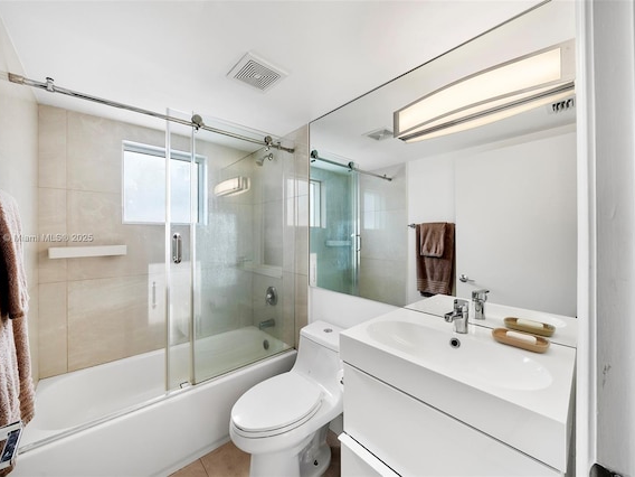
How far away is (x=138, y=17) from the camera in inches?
38.7

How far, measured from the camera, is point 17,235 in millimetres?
833

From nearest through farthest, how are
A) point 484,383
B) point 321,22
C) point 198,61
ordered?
point 484,383 < point 321,22 < point 198,61

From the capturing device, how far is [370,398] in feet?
3.03

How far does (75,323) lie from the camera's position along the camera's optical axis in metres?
1.73

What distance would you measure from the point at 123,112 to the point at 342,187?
1.65 meters

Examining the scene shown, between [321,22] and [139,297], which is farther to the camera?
[139,297]

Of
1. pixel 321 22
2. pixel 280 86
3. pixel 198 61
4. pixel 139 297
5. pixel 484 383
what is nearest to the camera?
pixel 484 383

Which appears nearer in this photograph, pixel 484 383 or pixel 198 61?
pixel 484 383

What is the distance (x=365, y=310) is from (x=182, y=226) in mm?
1595

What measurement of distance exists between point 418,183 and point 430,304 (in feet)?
2.02

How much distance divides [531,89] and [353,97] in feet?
2.98

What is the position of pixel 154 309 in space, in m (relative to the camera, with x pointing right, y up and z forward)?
(-1.35, -0.59, 2.06)

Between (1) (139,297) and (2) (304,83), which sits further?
(1) (139,297)

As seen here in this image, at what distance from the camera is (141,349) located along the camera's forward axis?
200 centimetres

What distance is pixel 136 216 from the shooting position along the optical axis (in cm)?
200

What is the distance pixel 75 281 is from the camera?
1.73m

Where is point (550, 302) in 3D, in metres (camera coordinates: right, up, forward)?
(0.89, -0.25, 1.02)

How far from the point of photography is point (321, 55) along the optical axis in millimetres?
1213

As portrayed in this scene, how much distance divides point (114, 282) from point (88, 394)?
77 cm

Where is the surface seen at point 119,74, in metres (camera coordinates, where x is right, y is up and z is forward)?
(-1.06, 0.87, 1.32)

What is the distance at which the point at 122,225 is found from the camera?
191 cm

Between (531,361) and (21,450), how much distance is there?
2098 mm
